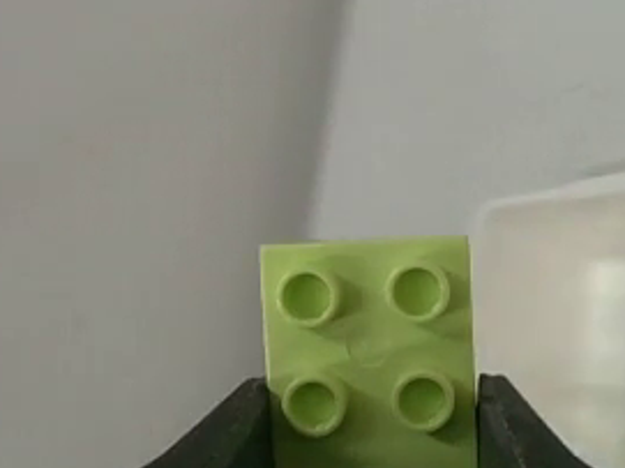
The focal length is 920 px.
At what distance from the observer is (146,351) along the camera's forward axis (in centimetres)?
83.1

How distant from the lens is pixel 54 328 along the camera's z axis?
0.809 metres

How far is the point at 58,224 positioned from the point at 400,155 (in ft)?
1.107

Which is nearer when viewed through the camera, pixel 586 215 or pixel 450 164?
pixel 586 215

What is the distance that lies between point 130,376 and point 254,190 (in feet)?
0.670

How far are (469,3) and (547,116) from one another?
0.486 feet

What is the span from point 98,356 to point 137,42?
11.08 inches

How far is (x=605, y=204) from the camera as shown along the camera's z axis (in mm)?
325

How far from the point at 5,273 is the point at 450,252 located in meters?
0.723

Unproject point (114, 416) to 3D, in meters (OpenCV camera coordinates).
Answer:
(-0.173, 0.161, 0.820)

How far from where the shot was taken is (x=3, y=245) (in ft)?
2.628

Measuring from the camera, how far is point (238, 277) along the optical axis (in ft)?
2.820

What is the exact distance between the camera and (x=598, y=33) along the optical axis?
41.7cm

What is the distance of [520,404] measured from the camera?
0.126m

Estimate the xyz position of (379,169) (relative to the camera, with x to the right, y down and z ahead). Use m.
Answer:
(0.050, -0.047, 0.667)

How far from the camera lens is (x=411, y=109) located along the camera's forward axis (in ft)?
2.064

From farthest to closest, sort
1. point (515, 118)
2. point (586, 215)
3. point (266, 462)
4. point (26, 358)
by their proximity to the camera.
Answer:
1. point (26, 358)
2. point (515, 118)
3. point (586, 215)
4. point (266, 462)

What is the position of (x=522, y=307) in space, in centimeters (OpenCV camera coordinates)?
(8.8, 3.1, 37.5)

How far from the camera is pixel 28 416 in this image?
0.798m

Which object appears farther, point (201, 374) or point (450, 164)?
point (201, 374)

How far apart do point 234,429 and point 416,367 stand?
3.0 centimetres

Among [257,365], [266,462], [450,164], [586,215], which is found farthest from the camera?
[257,365]

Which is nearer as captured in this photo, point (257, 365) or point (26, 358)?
point (26, 358)
